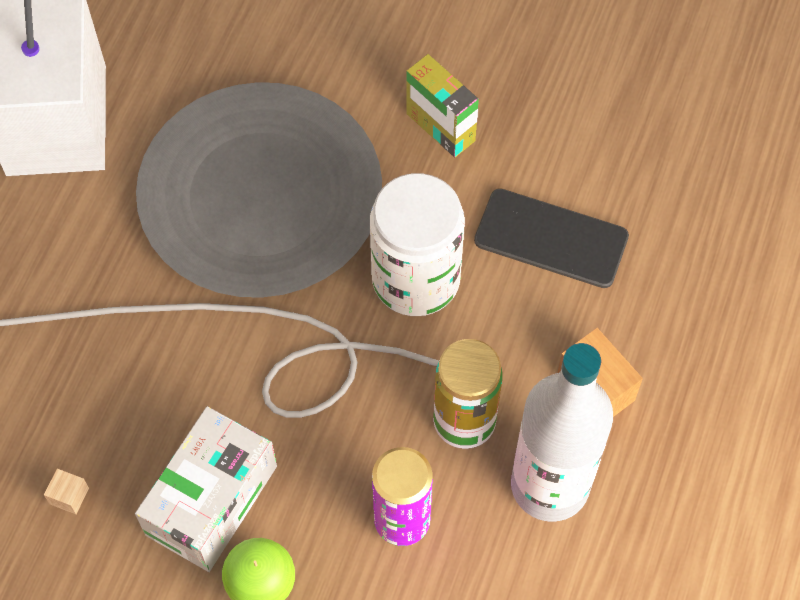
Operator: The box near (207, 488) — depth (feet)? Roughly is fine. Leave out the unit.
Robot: 5
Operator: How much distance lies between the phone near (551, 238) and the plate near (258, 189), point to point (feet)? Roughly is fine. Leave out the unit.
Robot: 1
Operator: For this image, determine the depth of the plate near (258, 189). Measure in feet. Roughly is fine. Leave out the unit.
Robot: 6
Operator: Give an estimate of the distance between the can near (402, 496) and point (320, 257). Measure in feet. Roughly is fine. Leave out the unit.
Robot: 1
